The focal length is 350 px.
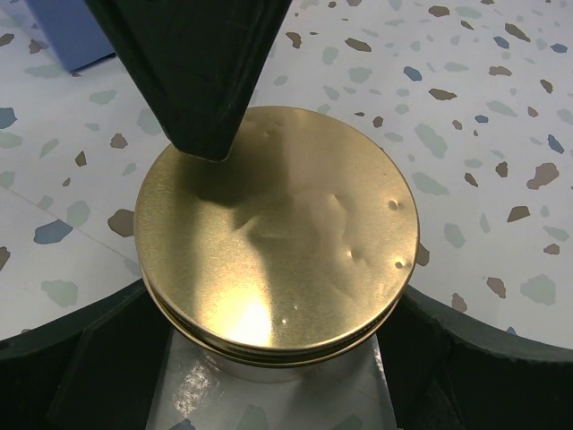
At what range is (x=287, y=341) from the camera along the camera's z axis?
3.18 inches

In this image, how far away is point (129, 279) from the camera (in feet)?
0.492

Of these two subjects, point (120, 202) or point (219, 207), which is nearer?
point (219, 207)

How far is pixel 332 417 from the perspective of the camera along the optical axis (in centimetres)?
13.3

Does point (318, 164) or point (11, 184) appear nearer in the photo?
point (318, 164)

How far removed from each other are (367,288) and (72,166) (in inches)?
6.41

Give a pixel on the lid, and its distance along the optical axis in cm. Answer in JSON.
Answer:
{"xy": [277, 243], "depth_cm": 9.3}

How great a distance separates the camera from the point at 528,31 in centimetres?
29.5

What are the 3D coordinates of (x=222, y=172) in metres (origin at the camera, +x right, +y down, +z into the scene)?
(-0.021, -0.013, 0.103)

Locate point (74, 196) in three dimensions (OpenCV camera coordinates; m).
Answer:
(-0.105, -0.010, 0.167)

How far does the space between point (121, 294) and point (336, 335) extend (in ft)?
0.228

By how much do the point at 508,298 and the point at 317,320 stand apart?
129 millimetres

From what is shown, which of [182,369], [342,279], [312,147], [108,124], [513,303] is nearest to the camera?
[342,279]

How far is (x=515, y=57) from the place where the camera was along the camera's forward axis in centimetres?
27.3

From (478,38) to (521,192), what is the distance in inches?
6.02

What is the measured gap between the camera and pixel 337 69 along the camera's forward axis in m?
0.239

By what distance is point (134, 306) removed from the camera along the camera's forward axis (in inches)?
4.11

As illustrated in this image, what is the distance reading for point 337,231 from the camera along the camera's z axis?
9.6cm
